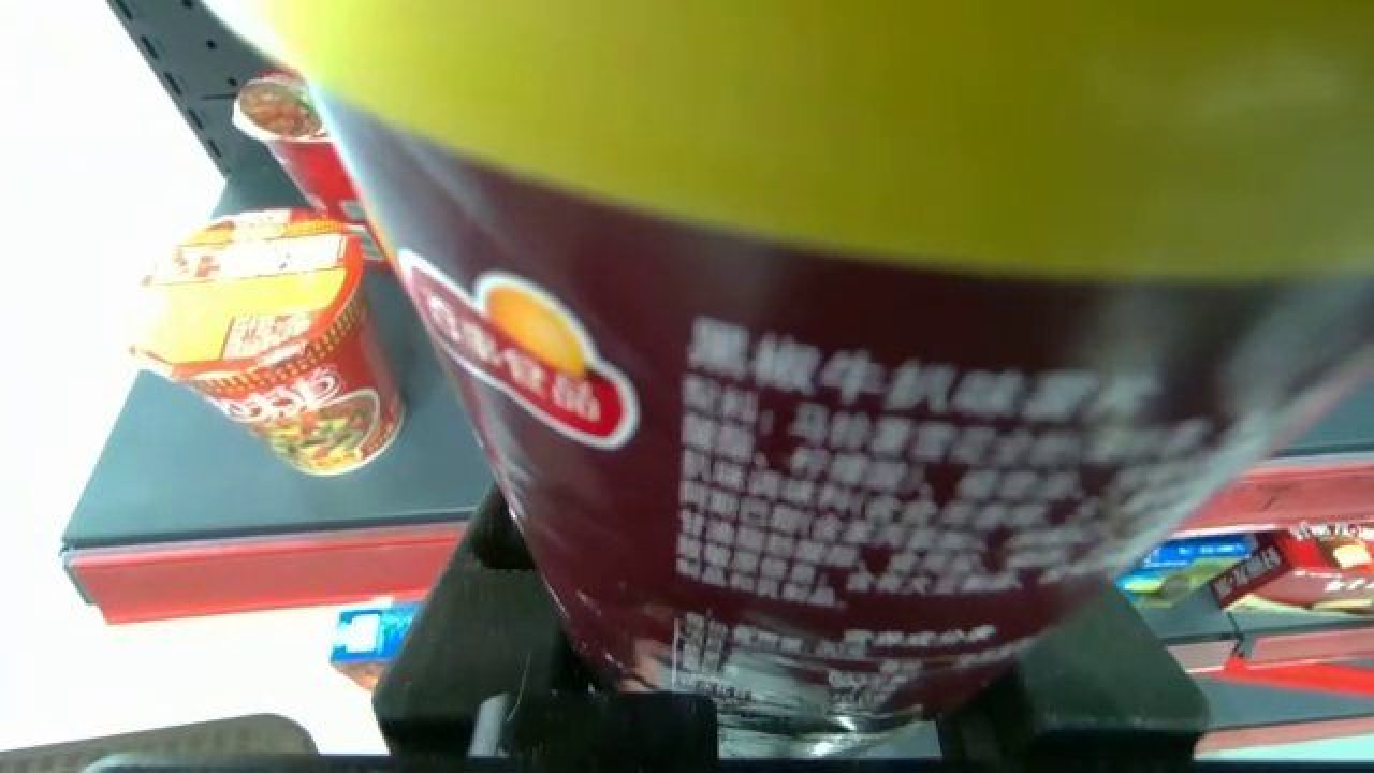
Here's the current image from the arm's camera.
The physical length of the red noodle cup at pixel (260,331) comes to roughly 10.8 centimetres.
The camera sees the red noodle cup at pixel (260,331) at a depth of 26.7 centimetres.
